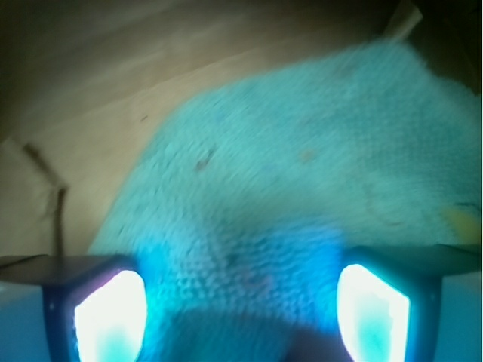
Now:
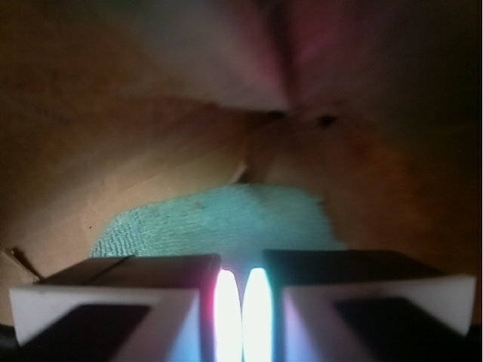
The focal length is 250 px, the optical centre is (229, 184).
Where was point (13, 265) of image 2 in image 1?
[22, 167]
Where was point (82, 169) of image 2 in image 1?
[141, 30]
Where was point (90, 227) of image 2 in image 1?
[144, 117]
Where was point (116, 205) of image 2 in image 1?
[188, 88]
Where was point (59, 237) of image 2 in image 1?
[97, 130]
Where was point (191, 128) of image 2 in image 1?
out of view
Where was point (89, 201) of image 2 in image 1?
[146, 81]
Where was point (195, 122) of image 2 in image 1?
out of view
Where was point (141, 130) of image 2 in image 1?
out of view
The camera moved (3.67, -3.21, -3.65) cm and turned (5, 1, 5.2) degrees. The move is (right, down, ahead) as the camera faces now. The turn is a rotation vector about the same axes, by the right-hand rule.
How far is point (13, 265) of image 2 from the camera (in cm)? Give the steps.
Match in image 1: (22, 167)
Lens distortion: too large to triangulate
Depth by eye ≈ 11.3 cm
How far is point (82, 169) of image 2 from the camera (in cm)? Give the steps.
Match in image 1: (141, 30)
Lens distortion: too large to triangulate
Depth by eye ≈ 11.6 cm
